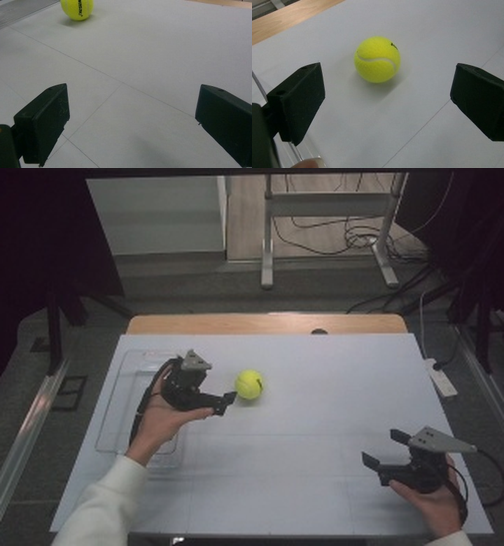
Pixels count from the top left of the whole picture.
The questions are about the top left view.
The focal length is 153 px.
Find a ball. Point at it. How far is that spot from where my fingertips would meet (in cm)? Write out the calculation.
Where the fingertips would meet: at (129, 92), depth ≈ 11.2 cm
Ball: at (76, 8), depth ≈ 30.1 cm
Forward = object depth - fingertip depth = 30.1 - 11.2 = 18.9 cm
Right of the fingertips ≈ -9.1 cm
Down from the fingertips ≈ -15.6 cm
Distance = sqrt(forward^2 + right^2 + down^2) = sqrt(18.9^2 + (-9.1)^2 + (-15.6)^2) = 26.1 cm
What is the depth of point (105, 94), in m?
0.19
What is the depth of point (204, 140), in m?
0.14
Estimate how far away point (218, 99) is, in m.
0.08
